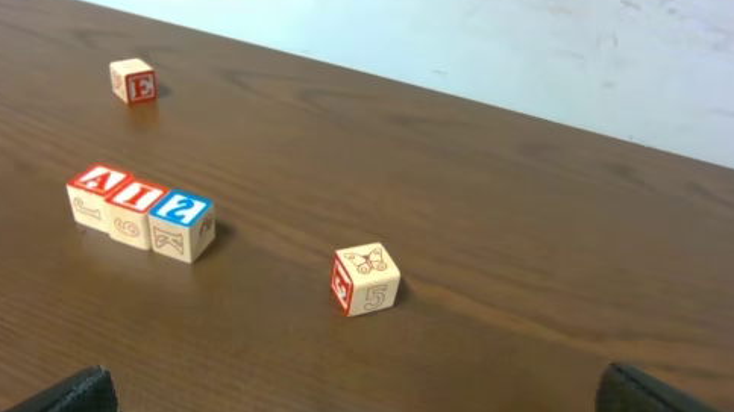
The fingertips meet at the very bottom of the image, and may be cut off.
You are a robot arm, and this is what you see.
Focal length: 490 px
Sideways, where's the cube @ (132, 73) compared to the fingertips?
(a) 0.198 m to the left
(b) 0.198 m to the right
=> a
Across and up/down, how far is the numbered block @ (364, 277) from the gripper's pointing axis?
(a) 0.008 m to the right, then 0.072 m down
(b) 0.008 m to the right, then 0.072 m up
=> a
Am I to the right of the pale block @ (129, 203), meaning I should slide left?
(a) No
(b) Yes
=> b
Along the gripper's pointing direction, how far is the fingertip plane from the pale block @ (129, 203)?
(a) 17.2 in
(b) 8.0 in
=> b
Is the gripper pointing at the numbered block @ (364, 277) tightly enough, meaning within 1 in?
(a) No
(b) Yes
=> a
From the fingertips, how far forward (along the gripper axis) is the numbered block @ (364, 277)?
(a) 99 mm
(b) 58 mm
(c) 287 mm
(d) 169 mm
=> d
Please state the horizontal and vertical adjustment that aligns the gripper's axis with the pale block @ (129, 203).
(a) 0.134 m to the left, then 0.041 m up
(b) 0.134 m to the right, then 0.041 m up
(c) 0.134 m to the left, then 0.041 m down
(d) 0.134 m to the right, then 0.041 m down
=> c
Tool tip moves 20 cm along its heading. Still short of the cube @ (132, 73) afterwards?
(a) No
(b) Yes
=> b
